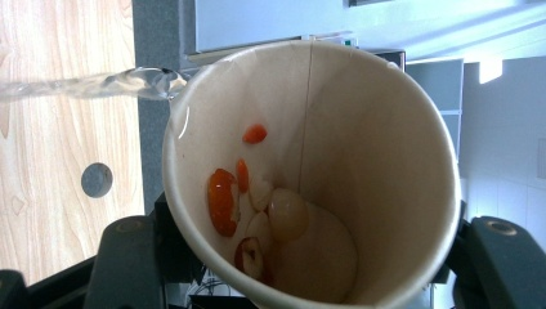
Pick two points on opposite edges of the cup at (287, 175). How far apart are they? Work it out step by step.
Physical span ~ 7.6 cm
Opposite edges: (164, 175), (457, 175)
Apparent span = 457 - 164 = 293 px
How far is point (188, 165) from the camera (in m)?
0.082
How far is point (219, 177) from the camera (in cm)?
9.8
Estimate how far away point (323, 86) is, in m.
0.119
